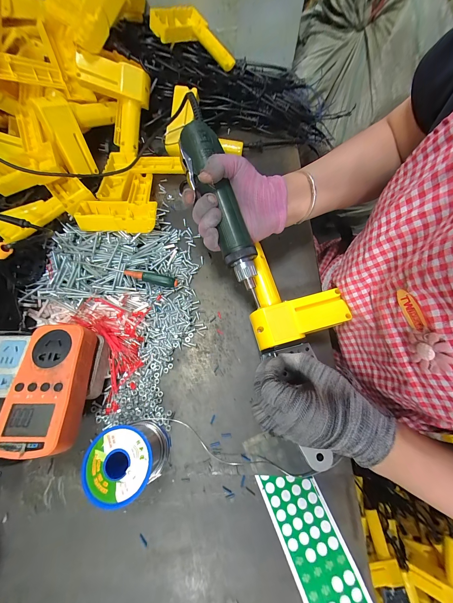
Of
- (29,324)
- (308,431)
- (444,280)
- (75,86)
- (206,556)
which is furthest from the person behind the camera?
(75,86)

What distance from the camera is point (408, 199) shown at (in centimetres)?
20.8

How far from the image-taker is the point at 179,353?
1.052 feet

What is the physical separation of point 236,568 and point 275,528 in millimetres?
53

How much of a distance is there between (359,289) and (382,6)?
2.264ft

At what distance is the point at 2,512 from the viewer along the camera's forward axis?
265 mm

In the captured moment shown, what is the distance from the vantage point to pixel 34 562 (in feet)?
0.813

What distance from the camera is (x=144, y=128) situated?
18.36 inches

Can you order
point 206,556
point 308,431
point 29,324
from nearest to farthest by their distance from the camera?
point 308,431
point 206,556
point 29,324

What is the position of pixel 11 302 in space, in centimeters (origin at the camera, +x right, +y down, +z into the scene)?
(-31.1, 0.2, 33.6)

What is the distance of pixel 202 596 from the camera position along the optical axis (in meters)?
0.233

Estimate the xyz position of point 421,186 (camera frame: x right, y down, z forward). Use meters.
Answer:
(0.166, -0.098, 0.199)

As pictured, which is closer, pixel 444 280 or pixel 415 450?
pixel 444 280

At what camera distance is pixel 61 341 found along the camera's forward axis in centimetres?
25.8

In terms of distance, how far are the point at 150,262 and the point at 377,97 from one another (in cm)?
61.4

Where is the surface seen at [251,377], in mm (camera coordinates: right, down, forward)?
(33, 100, 306)

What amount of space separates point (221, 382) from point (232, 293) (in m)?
0.131

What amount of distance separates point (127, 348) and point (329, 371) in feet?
0.809

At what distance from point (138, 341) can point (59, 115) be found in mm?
386

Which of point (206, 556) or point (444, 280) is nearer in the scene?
point (444, 280)

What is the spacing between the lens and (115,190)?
42.7cm

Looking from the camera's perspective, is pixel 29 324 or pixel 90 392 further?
pixel 29 324

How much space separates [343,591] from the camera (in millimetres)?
225
